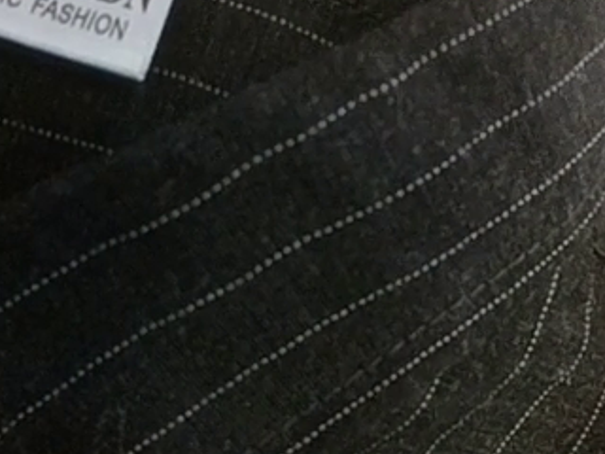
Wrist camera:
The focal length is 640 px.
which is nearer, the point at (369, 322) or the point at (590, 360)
point at (369, 322)

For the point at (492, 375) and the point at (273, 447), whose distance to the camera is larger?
point at (492, 375)

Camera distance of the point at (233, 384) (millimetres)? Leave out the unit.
72

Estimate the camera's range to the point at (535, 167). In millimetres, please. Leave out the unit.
85

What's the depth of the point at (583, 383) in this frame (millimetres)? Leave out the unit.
106

